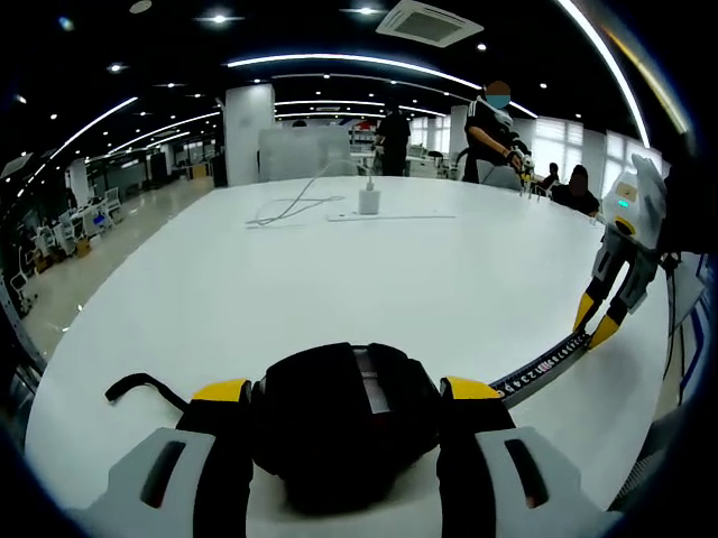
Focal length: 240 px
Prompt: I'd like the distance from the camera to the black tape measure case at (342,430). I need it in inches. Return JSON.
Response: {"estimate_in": 2.6}

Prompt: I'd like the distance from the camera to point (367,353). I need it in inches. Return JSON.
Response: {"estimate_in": 3.4}

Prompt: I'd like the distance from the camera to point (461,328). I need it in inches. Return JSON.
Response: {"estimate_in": 8.3}

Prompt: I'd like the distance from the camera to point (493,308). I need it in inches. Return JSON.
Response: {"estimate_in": 9.2}

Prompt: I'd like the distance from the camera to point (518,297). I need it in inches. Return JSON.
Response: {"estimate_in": 9.9}

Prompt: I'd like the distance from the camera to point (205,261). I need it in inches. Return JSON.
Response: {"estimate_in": 12.5}

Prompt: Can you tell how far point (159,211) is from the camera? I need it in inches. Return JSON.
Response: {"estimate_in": 125.2}

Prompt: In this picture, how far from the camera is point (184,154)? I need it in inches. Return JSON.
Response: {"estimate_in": 160.0}

